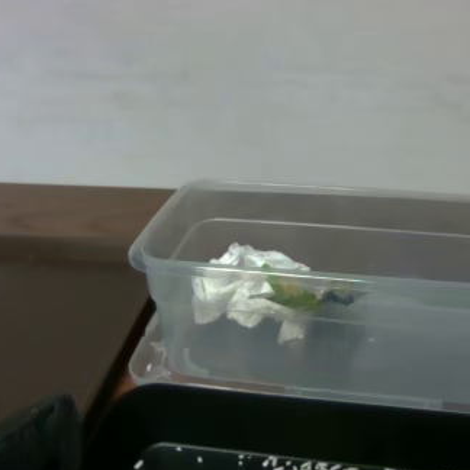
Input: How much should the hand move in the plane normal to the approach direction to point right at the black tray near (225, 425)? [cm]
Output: left by 4.6 centimetres, then down by 12.9 centimetres
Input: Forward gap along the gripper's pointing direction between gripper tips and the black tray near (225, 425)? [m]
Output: about 0.135 metres
